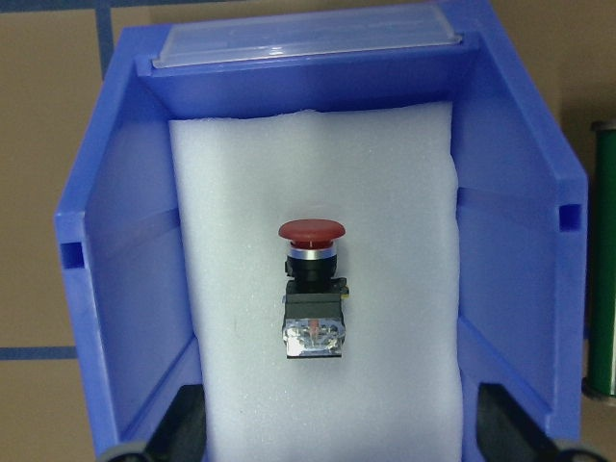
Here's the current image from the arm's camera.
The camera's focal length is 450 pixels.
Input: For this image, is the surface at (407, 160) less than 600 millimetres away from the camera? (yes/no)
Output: Yes
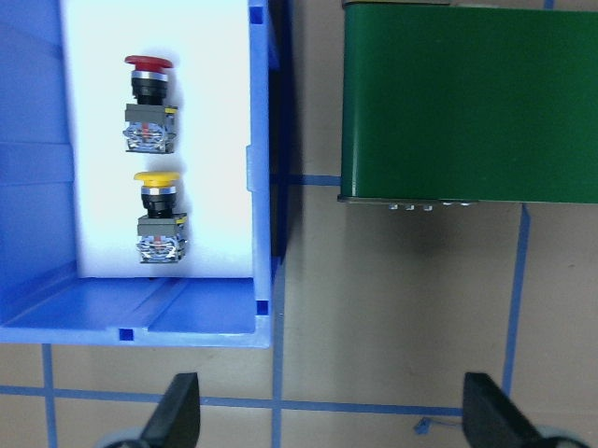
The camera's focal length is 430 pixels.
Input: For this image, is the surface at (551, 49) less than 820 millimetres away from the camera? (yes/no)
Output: Yes
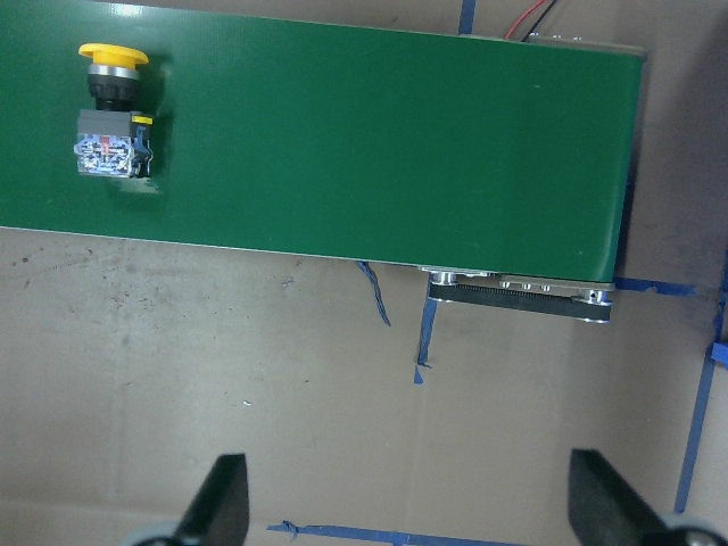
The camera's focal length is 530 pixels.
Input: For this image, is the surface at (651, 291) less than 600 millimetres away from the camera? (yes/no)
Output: Yes
